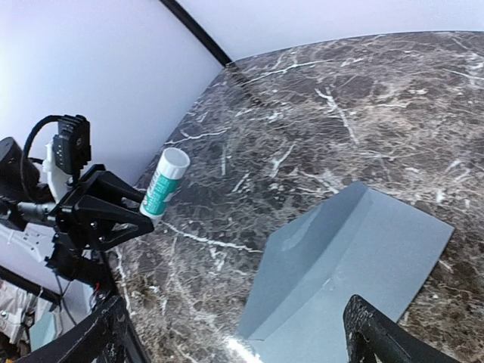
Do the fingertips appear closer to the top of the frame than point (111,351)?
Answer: Yes.
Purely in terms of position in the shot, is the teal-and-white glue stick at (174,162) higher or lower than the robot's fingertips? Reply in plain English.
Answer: The teal-and-white glue stick at (174,162) is higher in the shot.
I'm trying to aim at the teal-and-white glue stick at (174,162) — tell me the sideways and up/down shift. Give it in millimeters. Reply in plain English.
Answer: Move 49 millimetres to the left and 14 millimetres up to align with the teal-and-white glue stick.
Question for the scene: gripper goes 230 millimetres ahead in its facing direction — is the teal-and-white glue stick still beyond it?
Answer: No.
